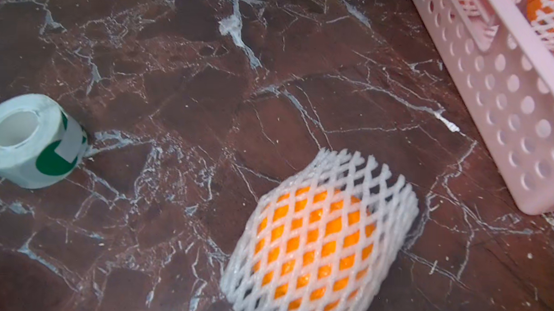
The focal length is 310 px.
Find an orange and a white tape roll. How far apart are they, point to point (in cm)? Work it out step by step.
Orange: pixel (319, 218), depth ~ 14.6 cm
White tape roll: pixel (27, 138), depth ~ 20.0 cm
Gap in the image plane ~ 19.4 cm
Depth gap = 20.0 - 14.6 = 5.4 cm
Distance = sqrt(gap in the image plane**2 + depth gap**2) = sqrt(19.4**2 + 5.4**2) = 20.1 cm
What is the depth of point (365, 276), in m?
0.138
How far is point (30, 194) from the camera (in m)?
0.207
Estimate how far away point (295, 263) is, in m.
0.139
